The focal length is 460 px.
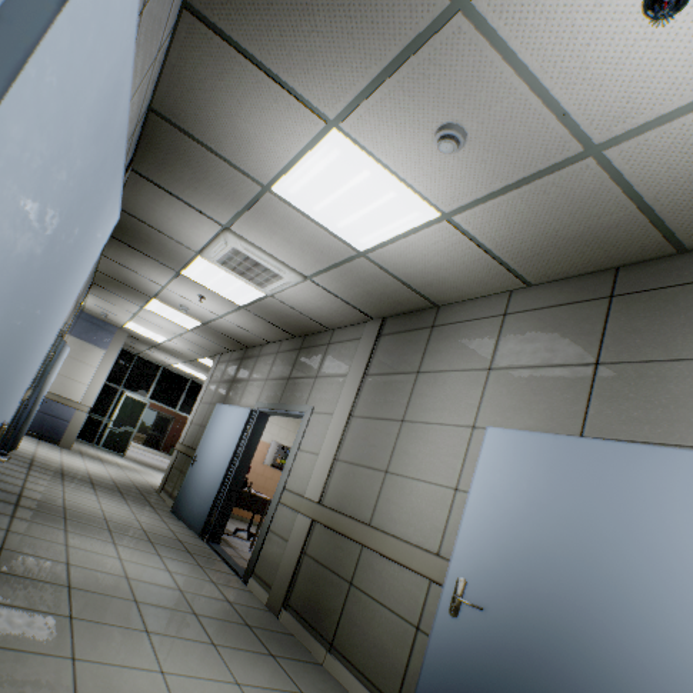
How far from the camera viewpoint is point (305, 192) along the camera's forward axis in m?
3.54

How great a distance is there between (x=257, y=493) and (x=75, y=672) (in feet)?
17.4

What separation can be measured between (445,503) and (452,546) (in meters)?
0.31

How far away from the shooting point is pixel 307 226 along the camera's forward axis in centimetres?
398

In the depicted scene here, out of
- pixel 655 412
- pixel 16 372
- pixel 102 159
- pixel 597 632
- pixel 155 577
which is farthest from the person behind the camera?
pixel 155 577

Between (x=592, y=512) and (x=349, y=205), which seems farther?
(x=349, y=205)

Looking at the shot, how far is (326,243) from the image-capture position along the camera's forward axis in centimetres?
415

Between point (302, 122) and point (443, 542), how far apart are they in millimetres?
2974

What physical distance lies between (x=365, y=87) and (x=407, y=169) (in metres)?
0.60

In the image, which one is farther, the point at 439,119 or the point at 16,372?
the point at 439,119

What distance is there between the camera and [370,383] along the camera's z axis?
4922 millimetres

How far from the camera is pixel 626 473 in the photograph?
2452 millimetres

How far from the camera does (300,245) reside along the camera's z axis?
4.32 meters

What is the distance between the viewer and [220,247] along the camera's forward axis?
15.8 ft

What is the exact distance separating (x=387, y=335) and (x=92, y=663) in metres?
3.81

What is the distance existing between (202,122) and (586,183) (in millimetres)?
2453

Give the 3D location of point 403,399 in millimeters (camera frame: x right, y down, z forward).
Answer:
(519, 505, 4367)

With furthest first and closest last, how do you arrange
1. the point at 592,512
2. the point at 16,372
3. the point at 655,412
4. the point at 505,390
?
the point at 505,390 → the point at 655,412 → the point at 592,512 → the point at 16,372

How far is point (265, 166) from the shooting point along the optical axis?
340 cm

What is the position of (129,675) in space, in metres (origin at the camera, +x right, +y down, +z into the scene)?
(-1.17, 1.77, 2.30)

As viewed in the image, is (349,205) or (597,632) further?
(349,205)

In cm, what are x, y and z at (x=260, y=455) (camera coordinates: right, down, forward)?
(-206, 257, 1055)

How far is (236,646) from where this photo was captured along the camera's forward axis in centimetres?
323
